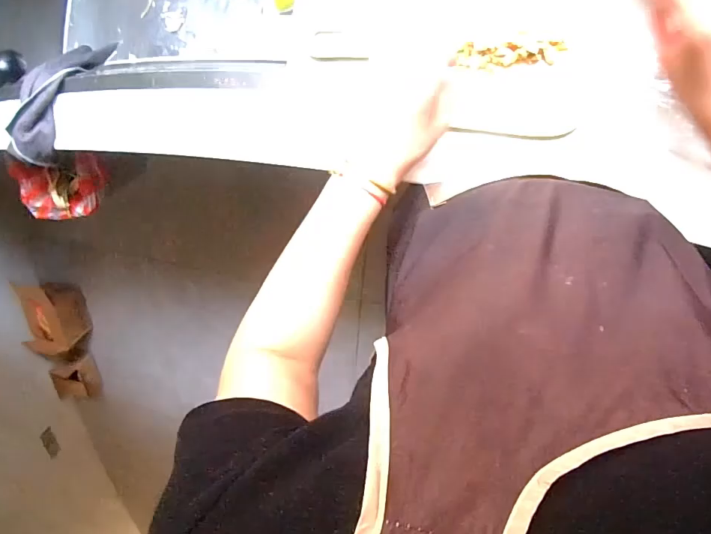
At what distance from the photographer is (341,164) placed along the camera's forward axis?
0.39 m

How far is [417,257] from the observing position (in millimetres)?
381

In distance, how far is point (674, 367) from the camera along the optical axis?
190 mm

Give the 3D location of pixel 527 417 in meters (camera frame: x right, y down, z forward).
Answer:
(0.075, 0.067, 0.187)

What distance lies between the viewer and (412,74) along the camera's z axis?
0.37m

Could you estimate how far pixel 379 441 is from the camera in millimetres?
194

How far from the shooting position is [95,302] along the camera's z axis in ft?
5.08

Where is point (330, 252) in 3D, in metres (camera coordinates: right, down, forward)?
(-0.020, -0.012, 0.375)

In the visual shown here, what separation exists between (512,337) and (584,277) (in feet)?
0.25

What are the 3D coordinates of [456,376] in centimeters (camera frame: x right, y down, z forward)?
(4.7, 5.2, 21.1)

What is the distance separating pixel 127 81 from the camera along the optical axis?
504 millimetres

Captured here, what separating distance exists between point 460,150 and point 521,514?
405mm

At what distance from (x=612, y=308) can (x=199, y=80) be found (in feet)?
1.59

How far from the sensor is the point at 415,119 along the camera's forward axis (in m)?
0.37

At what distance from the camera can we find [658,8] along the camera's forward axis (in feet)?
0.76
